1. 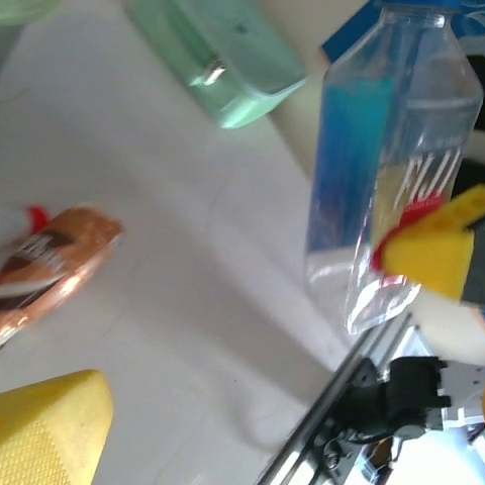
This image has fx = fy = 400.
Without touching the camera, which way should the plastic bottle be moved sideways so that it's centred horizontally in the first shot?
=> Left.
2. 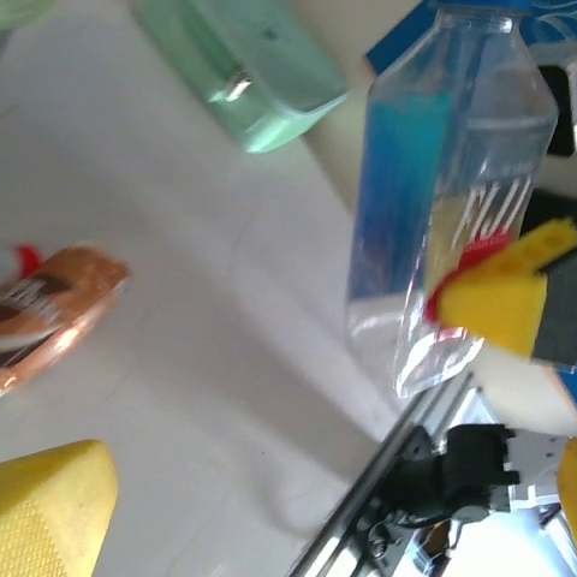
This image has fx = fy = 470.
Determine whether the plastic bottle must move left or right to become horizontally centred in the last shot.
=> Left.
